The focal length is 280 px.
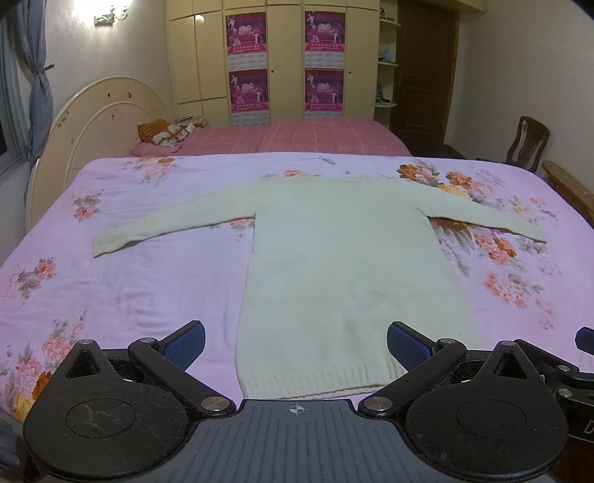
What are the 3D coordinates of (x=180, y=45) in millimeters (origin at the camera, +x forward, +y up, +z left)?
(1926, 2102, 1178)

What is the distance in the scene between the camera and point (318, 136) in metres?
1.726

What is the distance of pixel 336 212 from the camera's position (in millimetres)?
424

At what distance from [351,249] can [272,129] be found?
5.965 feet

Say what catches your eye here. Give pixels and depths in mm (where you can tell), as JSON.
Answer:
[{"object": "dark door", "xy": [427, 70], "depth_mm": 2478}, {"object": "wooden chair", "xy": [527, 143]}, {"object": "pink checked cover", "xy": [297, 135], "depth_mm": 1736}, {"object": "pale green knitted sweater", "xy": [334, 267], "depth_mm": 328}, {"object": "floral purple bedspread", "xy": [111, 289], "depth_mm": 327}, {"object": "cream headboard", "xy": [104, 111], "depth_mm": 1251}]

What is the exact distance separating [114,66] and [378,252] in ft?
7.109

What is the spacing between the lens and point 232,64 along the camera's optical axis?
214.9 centimetres

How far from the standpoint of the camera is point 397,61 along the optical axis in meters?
2.430

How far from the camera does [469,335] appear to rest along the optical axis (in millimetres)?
241

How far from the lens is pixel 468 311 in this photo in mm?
268

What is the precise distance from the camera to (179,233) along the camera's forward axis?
16.66 inches

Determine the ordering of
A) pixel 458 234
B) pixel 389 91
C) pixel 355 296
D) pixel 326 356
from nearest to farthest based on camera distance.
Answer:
pixel 326 356 → pixel 355 296 → pixel 458 234 → pixel 389 91

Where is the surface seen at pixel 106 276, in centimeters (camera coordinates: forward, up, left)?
(34.9, -2.8, 29.8)

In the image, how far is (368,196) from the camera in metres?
0.464

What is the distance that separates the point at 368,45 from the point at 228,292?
111.63 inches

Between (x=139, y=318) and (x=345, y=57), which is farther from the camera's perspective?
(x=345, y=57)

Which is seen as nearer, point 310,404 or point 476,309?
point 310,404

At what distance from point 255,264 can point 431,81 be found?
3.500 m
